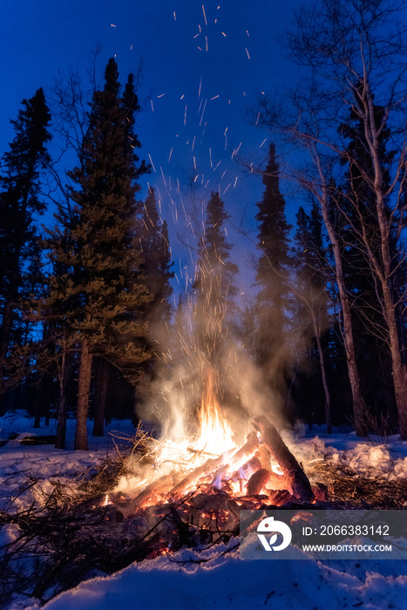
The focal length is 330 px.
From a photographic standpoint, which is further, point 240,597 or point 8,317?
point 8,317

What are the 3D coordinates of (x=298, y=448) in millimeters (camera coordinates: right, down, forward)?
(2026, 3057, 6949)

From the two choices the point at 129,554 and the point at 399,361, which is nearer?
the point at 129,554

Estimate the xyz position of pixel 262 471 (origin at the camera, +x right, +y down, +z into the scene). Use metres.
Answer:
(0.86, 2.42, 4.72)

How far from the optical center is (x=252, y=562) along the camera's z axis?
249 centimetres

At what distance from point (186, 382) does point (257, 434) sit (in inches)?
389

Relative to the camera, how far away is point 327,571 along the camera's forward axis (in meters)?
2.44

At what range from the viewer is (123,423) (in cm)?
3253

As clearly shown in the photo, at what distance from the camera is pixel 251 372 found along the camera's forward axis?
22.2 metres

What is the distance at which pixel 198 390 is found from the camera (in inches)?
481

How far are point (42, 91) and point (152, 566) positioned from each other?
2175 cm

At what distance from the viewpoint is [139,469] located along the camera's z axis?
6160 millimetres

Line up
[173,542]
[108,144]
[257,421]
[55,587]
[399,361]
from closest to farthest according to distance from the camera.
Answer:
[55,587] < [173,542] < [257,421] < [399,361] < [108,144]

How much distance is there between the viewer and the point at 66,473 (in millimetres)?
6078

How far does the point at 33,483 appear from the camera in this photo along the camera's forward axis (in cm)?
495

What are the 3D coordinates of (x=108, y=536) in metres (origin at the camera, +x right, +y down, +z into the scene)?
(-1.07, 2.60, 3.66)

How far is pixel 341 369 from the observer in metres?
27.8

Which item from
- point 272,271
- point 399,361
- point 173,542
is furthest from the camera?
point 272,271

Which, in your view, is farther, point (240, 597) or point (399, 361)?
point (399, 361)

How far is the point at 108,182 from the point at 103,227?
5.15 feet

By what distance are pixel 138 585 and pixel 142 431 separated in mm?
4396

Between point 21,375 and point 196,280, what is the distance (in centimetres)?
1672

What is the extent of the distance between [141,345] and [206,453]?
803cm
